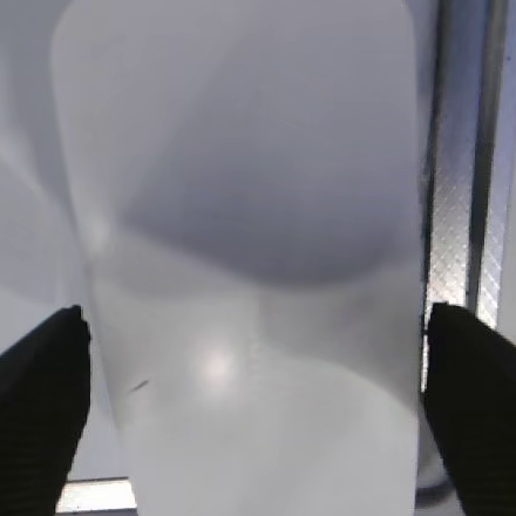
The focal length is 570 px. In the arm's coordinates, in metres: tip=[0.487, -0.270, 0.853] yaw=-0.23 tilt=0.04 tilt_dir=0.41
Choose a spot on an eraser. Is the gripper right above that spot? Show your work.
Eraser: pixel (237, 184)
Spot straight below the gripper: (250, 275)
Gap right in the picture: about -0.003 m
Gap up in the picture: about 0.026 m
Picture right, in the arm's axes = (cos(yaw), sin(yaw)) = (cos(-0.23), sin(-0.23)) = (0.974, -0.228)
Picture up, in the arm's axes = (-sin(yaw), cos(yaw)) = (0.228, 0.974)
Move = gap right * picture right + gap up * picture up = -0.003 * (0.974, -0.228) + 0.026 * (0.228, 0.974) = (0.003, 0.026) m
Goal = tip + move = (0.487, -0.270) + (0.003, 0.026) = (0.490, -0.244) m
Distance to move = sqrt(0.003^2 + 0.026^2) = 0.026 m
Lined up (within 0.02 m)? 0.026 >= 0.02, so no
